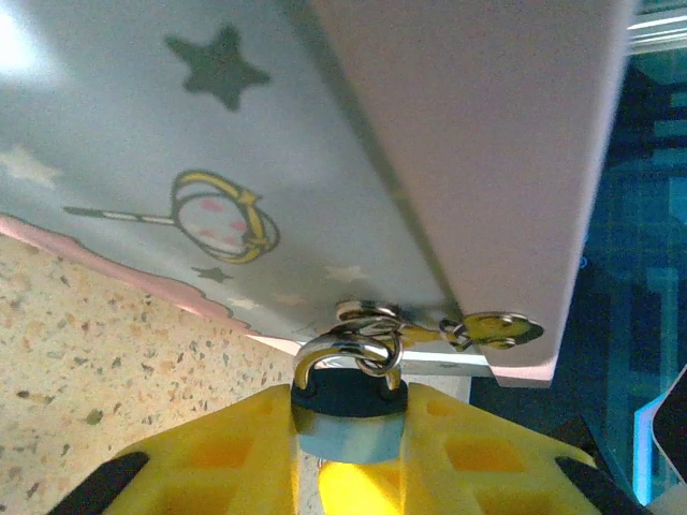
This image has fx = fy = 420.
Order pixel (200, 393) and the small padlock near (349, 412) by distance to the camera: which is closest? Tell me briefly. The small padlock near (349, 412), it seems.
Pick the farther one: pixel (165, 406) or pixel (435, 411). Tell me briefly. Pixel (165, 406), by depth.
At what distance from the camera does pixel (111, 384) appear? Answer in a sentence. Its depth is about 96 mm.
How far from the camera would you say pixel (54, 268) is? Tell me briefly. About 83 mm from the camera.
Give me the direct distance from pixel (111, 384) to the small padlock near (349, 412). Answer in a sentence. The distance is about 57 mm.
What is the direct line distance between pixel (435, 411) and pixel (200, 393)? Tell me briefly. Straight line: 74 mm.
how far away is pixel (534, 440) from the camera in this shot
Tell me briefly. Somewhere near 67 mm.
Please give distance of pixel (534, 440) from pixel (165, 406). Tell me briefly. Straight line: 90 mm.
